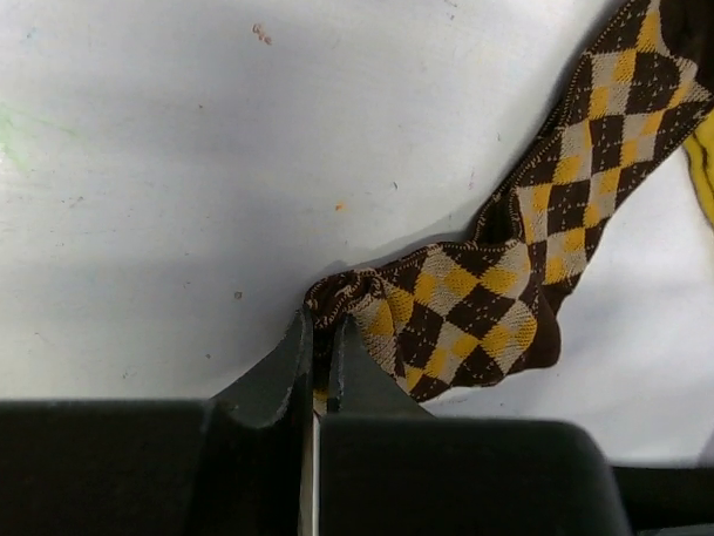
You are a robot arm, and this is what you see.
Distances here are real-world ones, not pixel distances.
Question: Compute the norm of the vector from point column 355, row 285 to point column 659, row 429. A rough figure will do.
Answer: 16 inches

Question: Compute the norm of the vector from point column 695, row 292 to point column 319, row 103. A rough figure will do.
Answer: 13 inches

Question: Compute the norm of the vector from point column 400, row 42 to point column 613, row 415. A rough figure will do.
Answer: 13 inches

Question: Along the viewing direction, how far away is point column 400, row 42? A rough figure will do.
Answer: 6 inches

